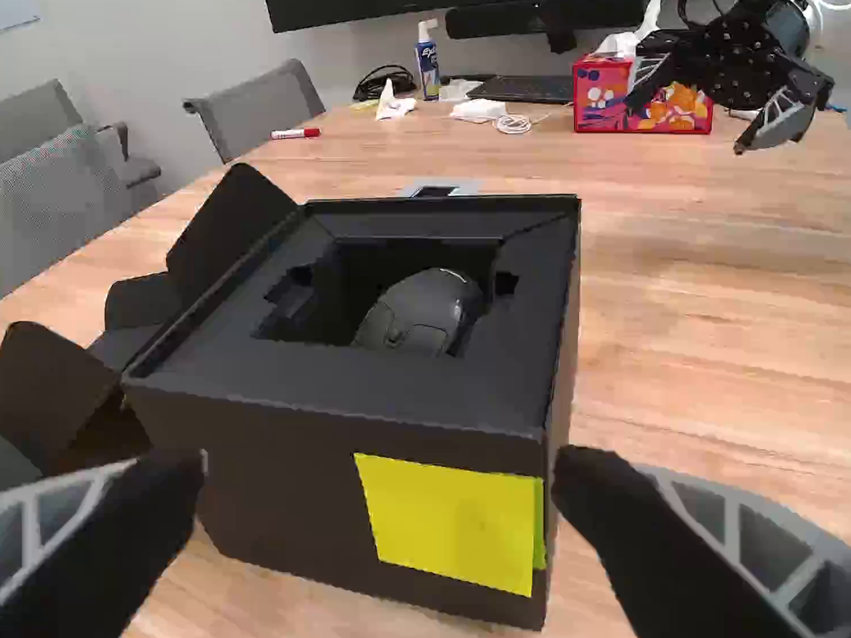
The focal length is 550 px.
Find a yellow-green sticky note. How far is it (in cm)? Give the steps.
Position in the image: (451, 523)
Edges: (368, 514), (542, 538)
Size in the image = √((542 - 368)² + (538 - 514)²) = 176 px
Real size ≈ 7.9 cm
Distance = focal length · real size / size in the image = 550 · 7.9 / 176 = 24.7 cm
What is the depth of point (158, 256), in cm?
80.7
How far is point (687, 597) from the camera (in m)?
0.073
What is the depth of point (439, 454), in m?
0.218
